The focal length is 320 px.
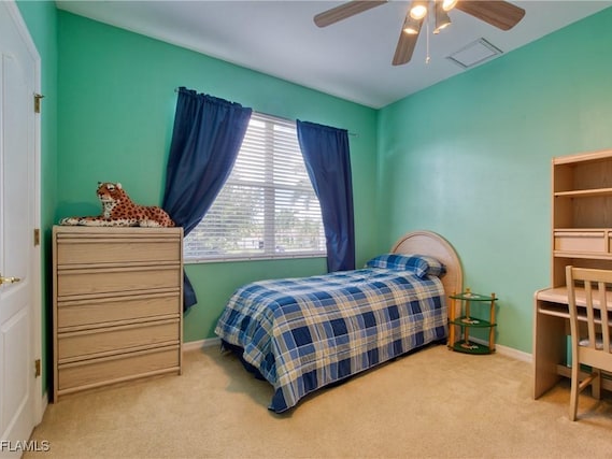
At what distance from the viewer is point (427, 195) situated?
3703mm

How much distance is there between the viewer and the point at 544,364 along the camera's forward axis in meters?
2.21

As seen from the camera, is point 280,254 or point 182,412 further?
point 280,254

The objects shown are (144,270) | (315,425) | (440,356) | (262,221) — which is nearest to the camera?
(315,425)

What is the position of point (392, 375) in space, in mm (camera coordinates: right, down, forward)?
(679, 1149, 2520)

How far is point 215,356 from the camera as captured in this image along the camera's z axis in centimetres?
296

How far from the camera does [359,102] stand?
13.9 ft

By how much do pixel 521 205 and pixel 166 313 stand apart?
314 centimetres

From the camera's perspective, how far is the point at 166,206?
293 centimetres

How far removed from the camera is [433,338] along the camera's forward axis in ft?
10.0

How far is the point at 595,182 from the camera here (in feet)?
7.77

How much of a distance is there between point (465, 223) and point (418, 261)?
0.62 meters

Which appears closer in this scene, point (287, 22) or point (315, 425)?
point (315, 425)

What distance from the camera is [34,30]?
1.93 meters

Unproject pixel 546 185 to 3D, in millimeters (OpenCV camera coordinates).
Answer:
(2051, -375, 2672)

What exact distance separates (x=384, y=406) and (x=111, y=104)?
3.13 m

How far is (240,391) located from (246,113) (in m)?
2.50

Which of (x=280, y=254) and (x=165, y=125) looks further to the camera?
(x=280, y=254)

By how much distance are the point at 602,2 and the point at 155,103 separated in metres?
3.61

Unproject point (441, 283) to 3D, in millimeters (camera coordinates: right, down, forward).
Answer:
(1423, 564, 3338)

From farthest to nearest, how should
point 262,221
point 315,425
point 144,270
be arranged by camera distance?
point 262,221 > point 144,270 > point 315,425

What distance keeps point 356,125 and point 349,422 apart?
3459mm

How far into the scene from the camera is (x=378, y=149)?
14.4 feet
